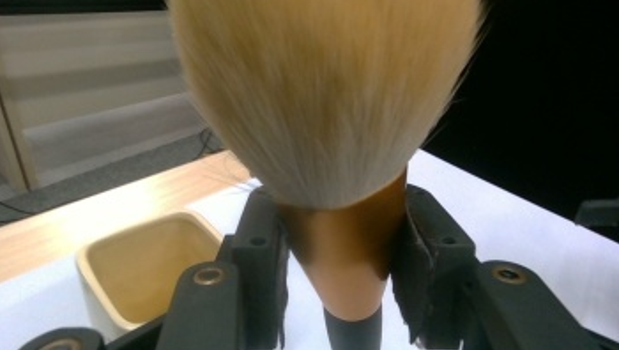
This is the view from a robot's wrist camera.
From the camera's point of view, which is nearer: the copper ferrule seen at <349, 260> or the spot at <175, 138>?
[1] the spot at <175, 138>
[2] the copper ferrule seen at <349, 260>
[2] the copper ferrule seen at <349, 260>
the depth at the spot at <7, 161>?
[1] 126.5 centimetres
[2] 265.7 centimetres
[1] 126.5 centimetres
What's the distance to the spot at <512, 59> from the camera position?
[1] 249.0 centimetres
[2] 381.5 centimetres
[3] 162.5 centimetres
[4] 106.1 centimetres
[4] 106.1 centimetres
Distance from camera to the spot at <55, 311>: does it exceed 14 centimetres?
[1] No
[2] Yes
[2] Yes
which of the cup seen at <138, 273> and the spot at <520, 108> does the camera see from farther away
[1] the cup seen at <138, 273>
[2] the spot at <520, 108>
[2] the spot at <520, 108>
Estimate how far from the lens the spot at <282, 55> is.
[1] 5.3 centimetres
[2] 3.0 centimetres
[1] 5.3 centimetres
